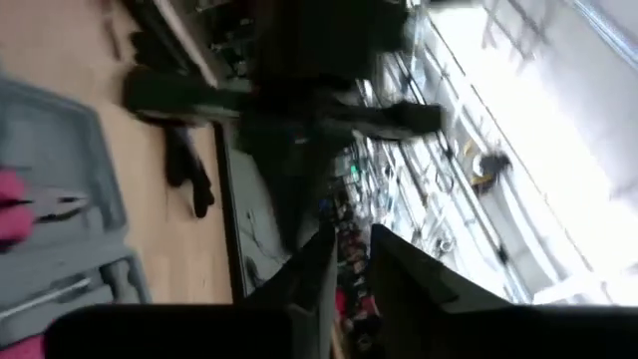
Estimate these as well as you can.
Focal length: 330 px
> Which way should you move, and how far in each direction, so you point directly at the tool case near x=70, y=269 (inches)?
left: 7.1 inches; down: 3.0 inches
> What is the depth gap between the gripper fingertips and the tool case, along the approach direction only (inches)?
~3.3 inches
